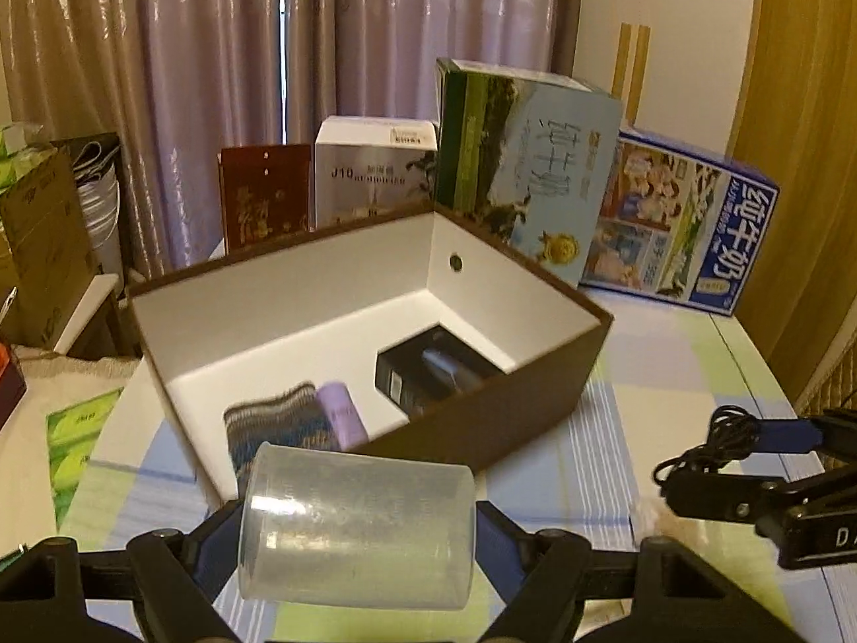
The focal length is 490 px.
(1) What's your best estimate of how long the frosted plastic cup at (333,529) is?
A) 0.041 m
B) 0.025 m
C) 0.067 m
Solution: C
